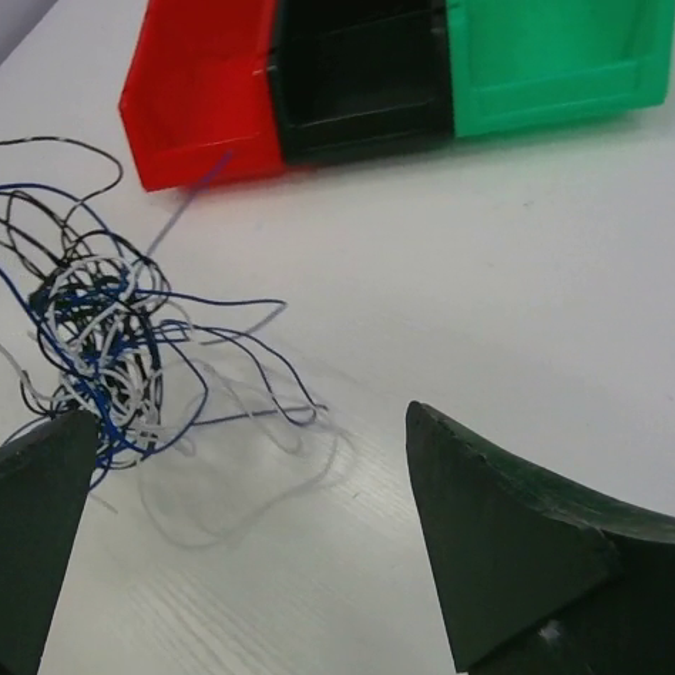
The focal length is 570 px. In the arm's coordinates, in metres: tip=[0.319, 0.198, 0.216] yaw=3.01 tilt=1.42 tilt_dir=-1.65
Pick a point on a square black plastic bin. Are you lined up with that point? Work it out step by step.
Square black plastic bin: at (359, 67)
Going straight down, the gripper lands at: (378, 550)
Offset right in the image ≈ 0.028 m, after correcting for the viewing angle (in raw pixels, the point is left of the landing spot)
Offset up in the image ≈ 0.376 m
Image right, in the arm's axes = (cos(yaw), sin(yaw)) = (cos(3.01), sin(3.01)) = (-0.991, 0.131)
Image up, in the arm's axes = (-sin(yaw), cos(yaw)) = (-0.131, -0.991)
Move = offset right * image right + offset up * image up = 0.028 * (-0.991, 0.131) + 0.376 * (-0.131, -0.991) = (-0.077, -0.369) m
Target = tip + move = (0.319, 0.198) + (-0.077, -0.369) = (0.242, -0.171) m
Length of the move = sqrt((-0.077)^2 + (-0.369)^2) = 0.377 m
Lined up (within 0.02 m)? 0.377 >= 0.02, so no
